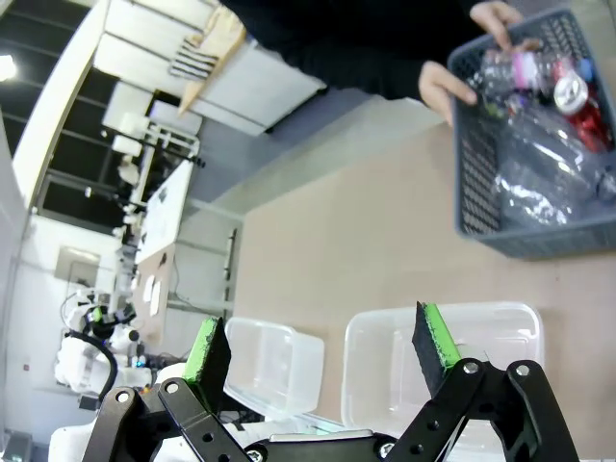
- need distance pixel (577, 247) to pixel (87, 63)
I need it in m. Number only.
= 6.668
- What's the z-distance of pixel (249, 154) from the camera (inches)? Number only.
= 136.1
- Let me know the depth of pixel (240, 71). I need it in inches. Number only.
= 96.0
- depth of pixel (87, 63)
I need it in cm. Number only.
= 460.8
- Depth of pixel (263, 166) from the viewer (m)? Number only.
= 3.127
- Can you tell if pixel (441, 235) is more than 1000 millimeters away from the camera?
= No.
